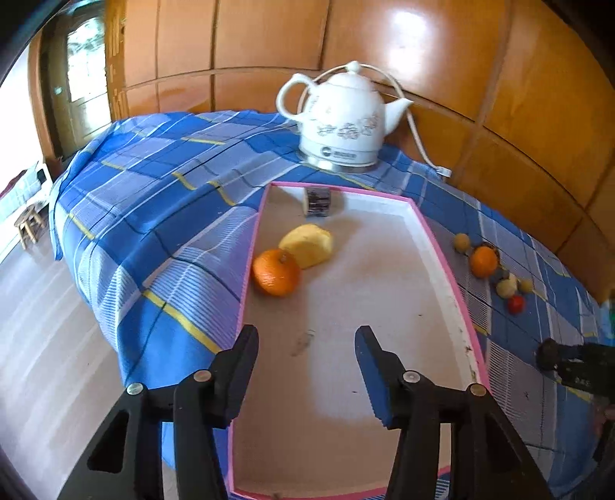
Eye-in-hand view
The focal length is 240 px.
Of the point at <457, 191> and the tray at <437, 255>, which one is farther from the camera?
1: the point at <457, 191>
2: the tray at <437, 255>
1
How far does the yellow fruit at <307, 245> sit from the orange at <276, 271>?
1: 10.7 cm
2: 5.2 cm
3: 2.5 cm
2
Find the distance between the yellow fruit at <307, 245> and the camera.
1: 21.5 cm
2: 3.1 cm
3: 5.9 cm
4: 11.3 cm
1
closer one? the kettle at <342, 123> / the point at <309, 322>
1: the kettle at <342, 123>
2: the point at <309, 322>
2
